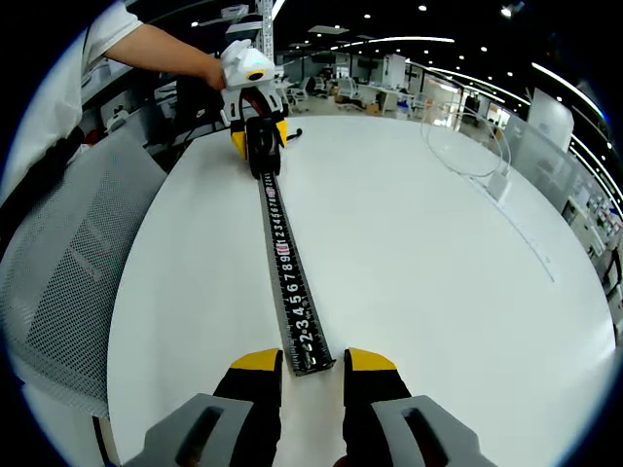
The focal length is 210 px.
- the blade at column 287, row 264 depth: 16.9 centimeters
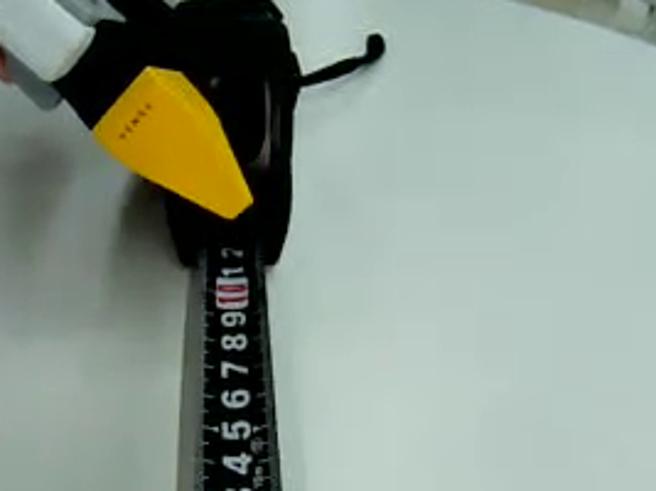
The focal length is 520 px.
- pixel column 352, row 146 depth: 27.1 centimeters
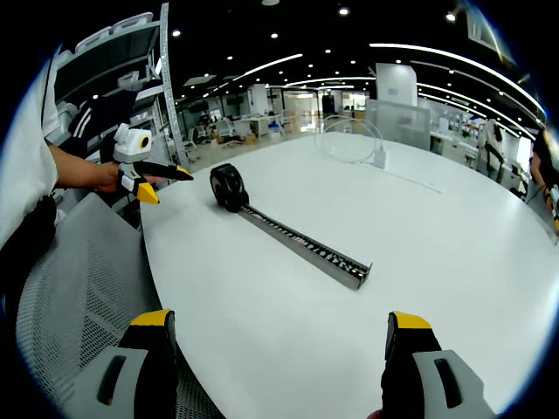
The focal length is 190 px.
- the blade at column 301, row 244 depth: 24.0 centimeters
